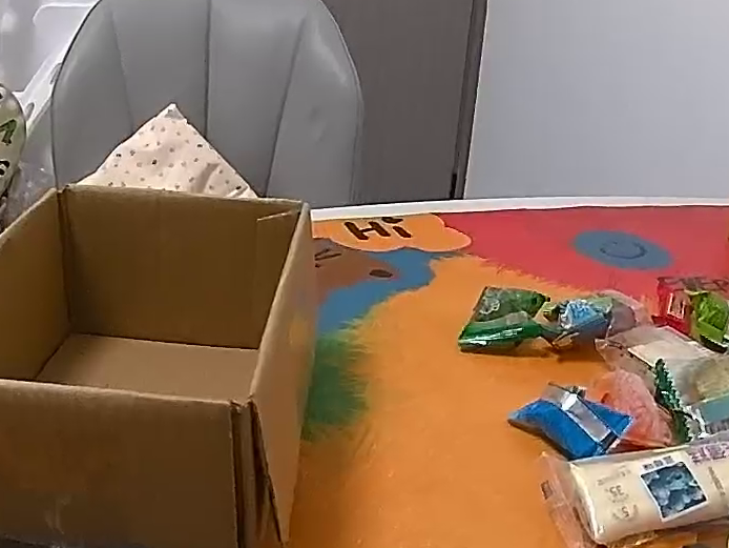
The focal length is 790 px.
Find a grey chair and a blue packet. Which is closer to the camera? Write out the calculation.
Grey chair: pixel (213, 94), depth ≈ 112.6 cm
Blue packet: pixel (571, 421), depth ≈ 40.8 cm
Comparison: 40.8 < 112.6
Answer: blue packet
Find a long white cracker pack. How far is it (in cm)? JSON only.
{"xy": [666, 492], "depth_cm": 35.8}
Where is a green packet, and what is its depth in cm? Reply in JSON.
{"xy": [503, 319], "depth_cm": 49.6}
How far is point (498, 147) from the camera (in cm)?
209.6
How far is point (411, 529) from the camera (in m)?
0.36
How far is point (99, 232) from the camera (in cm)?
43.1
